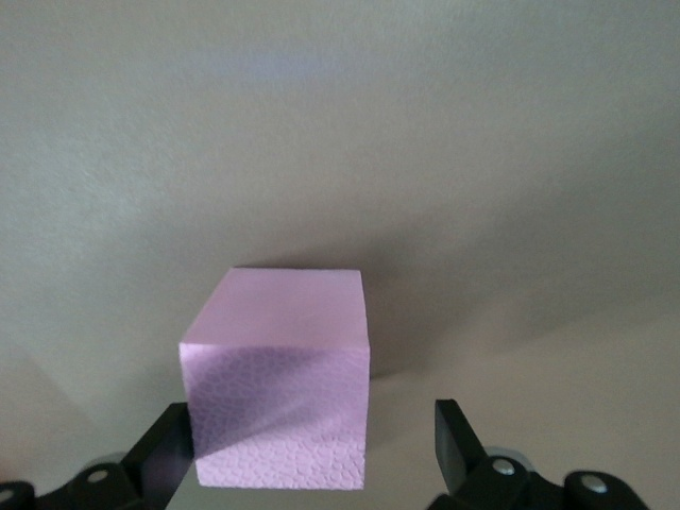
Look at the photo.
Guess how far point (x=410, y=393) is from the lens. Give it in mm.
201 millimetres

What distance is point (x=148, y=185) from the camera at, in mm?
171 millimetres

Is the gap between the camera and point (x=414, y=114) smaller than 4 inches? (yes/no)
no

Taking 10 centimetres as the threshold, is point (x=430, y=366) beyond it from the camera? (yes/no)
yes

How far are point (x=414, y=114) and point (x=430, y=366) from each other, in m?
0.114 metres

